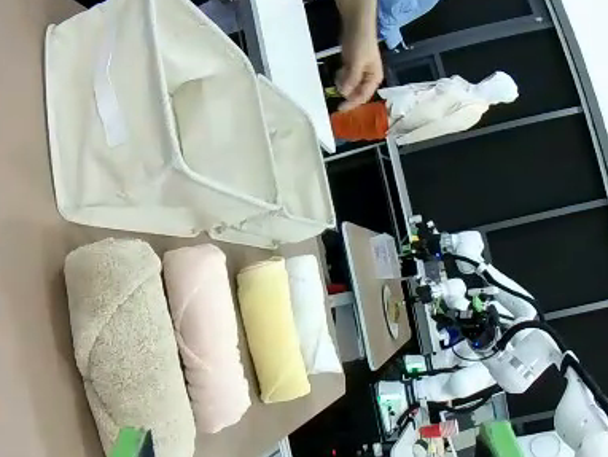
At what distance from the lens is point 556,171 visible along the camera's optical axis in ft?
13.098

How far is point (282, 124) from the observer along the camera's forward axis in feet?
3.456

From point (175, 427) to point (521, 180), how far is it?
401.9 cm

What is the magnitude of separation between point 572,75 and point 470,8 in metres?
0.935

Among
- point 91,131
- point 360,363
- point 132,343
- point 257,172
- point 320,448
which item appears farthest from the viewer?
point 360,363

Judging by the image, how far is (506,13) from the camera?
4.094 metres

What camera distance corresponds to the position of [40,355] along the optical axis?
1.459 feet

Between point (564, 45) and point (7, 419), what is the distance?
14.741 feet

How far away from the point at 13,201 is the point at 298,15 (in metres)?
1.563

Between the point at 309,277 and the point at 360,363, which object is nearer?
the point at 309,277

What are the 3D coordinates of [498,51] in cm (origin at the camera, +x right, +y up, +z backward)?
(148.0, 137.3, -414.3)

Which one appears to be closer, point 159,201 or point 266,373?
point 159,201

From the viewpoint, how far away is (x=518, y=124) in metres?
4.095

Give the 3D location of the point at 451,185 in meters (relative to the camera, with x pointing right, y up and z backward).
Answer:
(1.095, 0.330, -4.226)

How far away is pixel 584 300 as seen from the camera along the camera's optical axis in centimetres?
387.4

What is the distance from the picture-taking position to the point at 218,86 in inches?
30.18

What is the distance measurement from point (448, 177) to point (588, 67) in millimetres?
1357

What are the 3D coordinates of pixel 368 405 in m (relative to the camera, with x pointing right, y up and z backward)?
(0.230, -0.627, -1.989)

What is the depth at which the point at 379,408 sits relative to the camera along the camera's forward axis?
79.06 inches

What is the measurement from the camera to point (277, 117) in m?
1.012

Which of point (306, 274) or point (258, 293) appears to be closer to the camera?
point (258, 293)

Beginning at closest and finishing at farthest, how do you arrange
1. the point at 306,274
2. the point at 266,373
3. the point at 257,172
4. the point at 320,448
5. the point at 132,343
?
the point at 132,343
the point at 257,172
the point at 266,373
the point at 306,274
the point at 320,448

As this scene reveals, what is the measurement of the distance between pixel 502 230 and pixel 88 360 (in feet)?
13.087
